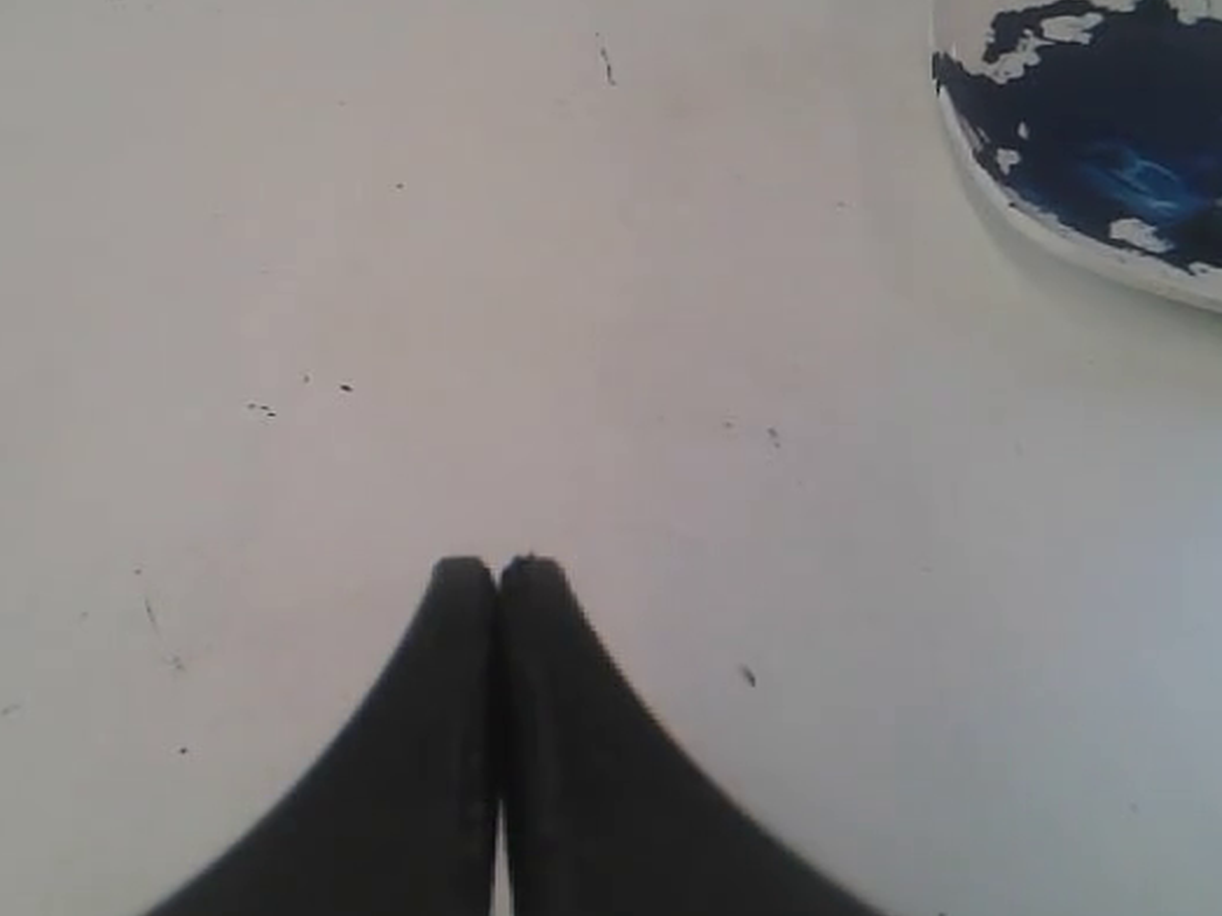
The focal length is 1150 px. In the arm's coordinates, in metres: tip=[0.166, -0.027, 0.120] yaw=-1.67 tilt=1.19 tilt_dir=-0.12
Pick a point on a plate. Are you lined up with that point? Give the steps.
Plate: at (956, 108)
Where the gripper would land, going straight down: below the picture
Error right in the picture ≈ 0.181 m
Error up in the picture ≈ 0.310 m
Picture right, in the arm's axes = (cos(yaw), sin(yaw)) = (cos(-1.67), sin(-1.67)) = (-0.099, -0.995)
Picture up, in the arm's axes = (-sin(yaw), cos(yaw)) = (0.995, -0.099)
Move = error right × picture right + error up × picture up = 0.181 × (-0.099, -0.995) + 0.310 × (0.995, -0.099) = (0.291, -0.211) m
Target = tip + move = (0.166, -0.027) + (0.291, -0.211) = (0.457, -0.238) m
Distance to move = √(0.291² + (-0.211)²) = 0.359 m
Lined up (within 0.02 m)? 0.359 ≥ 0.02, so no
